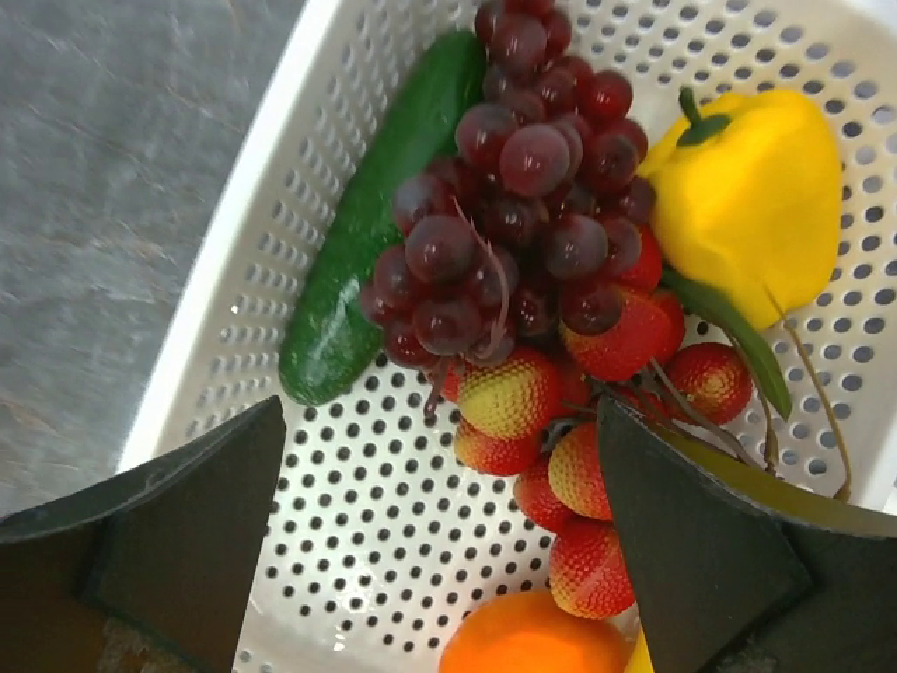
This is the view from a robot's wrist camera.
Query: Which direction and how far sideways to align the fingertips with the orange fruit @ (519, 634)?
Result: 0.031 m to the right
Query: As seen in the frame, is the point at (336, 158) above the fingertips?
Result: yes
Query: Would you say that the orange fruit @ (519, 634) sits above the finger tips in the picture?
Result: no
